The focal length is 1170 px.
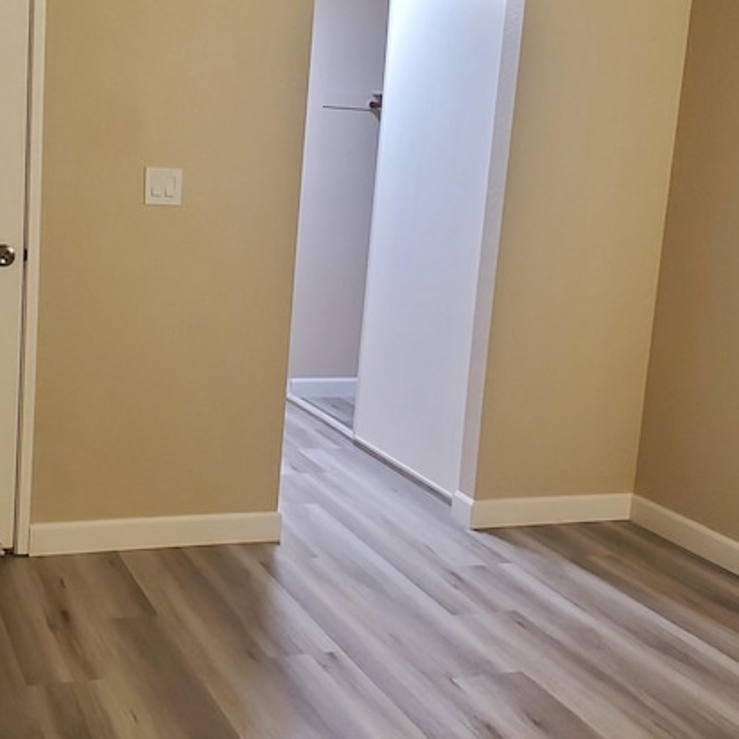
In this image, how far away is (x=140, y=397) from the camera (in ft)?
12.3

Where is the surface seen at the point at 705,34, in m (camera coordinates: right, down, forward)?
(1.20, -1.20, 4.23)

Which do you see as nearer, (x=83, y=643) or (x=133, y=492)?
(x=83, y=643)

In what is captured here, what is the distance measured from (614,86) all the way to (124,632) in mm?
2559

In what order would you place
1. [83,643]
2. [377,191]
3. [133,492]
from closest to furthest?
[83,643], [133,492], [377,191]

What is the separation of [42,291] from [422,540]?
1.60 m

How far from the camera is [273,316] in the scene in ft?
12.8

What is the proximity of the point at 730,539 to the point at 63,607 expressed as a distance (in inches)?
90.3

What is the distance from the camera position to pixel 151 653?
307 cm

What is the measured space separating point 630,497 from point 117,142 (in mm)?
2392

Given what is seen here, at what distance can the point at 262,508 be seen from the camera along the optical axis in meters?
4.02

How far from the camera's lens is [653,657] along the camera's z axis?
3372 mm

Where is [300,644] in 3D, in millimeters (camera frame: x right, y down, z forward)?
(-191, 759, 3226)

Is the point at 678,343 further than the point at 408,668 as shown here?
Yes

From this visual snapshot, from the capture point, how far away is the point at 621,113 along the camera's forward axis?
4275 millimetres

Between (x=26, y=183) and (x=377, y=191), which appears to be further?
(x=377, y=191)

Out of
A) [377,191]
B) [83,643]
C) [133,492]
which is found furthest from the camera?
[377,191]

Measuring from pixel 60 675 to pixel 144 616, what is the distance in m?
0.44

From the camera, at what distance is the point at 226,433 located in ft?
12.8

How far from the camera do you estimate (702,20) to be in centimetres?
425

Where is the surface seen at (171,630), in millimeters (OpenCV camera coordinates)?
(-552, 727, 3236)

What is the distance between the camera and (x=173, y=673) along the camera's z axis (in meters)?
2.97

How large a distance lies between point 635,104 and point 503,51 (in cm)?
53
